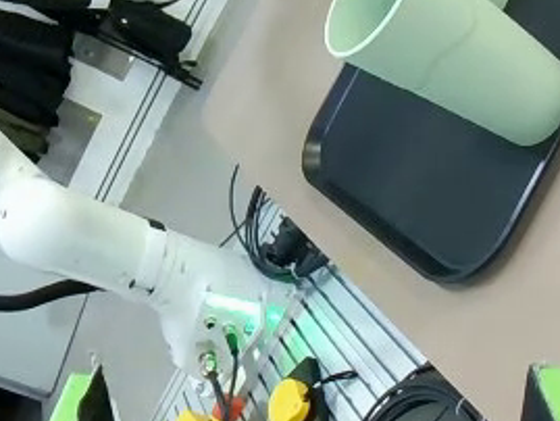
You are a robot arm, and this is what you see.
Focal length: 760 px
the spot at column 409, row 309 camera distance - 56.1 cm
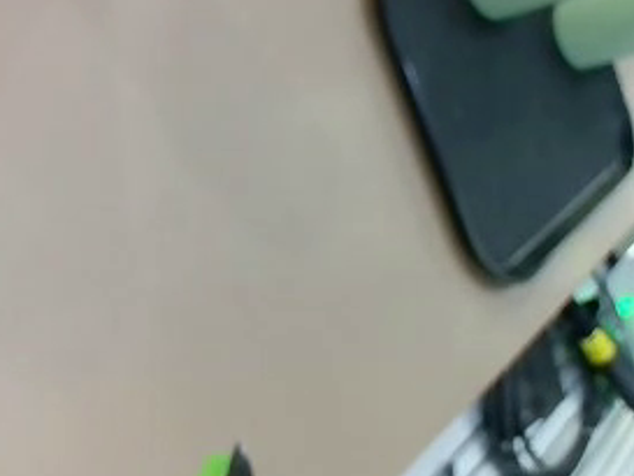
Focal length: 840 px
the spot at column 159, row 228 camera distance - 43.2 cm
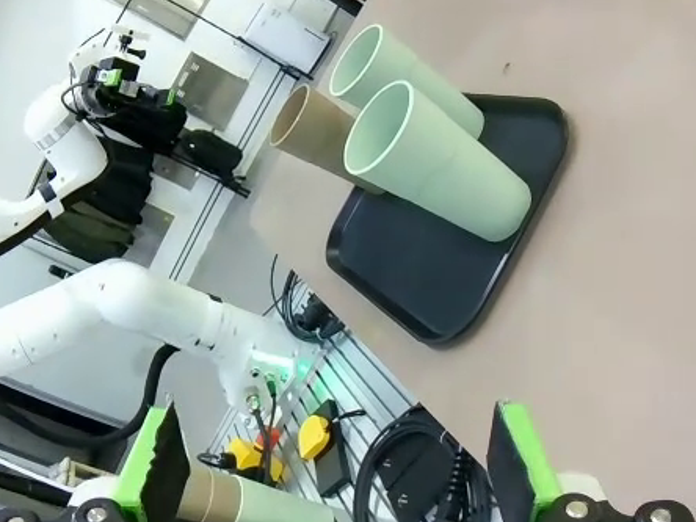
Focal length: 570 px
the spot at column 63, row 405 camera distance - 410.5 cm
